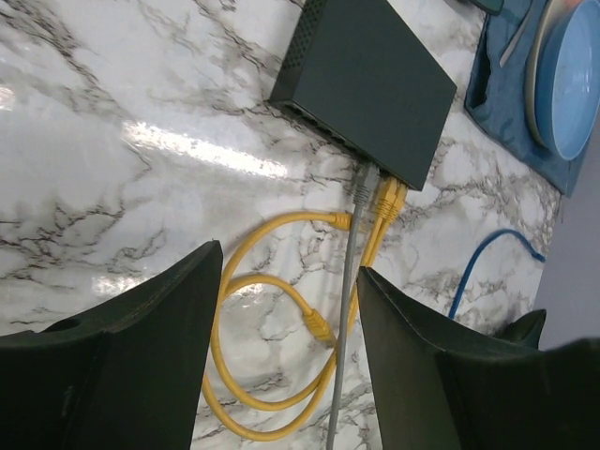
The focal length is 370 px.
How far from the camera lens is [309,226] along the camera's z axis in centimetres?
27.7

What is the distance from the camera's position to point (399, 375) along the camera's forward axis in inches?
3.56

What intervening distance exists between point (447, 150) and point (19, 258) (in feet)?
1.191

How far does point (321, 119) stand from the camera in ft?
0.762

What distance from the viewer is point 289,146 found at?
251 mm

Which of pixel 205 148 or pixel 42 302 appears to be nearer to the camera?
pixel 42 302

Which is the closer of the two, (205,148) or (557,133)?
(205,148)

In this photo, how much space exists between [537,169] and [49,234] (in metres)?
0.587

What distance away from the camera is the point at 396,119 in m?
0.278

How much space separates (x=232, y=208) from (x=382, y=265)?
0.170m

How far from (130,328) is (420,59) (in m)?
0.287

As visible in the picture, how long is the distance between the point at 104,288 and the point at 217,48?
146 mm

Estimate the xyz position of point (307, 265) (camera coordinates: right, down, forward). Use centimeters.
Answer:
(0.4, 2.8, 28.3)

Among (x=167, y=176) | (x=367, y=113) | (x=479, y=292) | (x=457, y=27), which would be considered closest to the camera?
(x=167, y=176)

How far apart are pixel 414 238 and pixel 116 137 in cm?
28.4

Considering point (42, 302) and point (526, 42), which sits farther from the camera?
point (526, 42)

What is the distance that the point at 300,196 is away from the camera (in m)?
0.266

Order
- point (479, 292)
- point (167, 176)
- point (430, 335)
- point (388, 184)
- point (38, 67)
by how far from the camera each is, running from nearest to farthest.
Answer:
point (430, 335)
point (38, 67)
point (167, 176)
point (388, 184)
point (479, 292)

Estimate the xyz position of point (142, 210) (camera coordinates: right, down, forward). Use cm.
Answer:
(-8.6, -1.0, 19.8)

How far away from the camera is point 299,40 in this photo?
22.6cm

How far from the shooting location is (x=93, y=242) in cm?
18.5

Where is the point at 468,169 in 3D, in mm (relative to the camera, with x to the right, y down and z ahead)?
(187, -68, 411)

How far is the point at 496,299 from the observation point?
1.764 ft
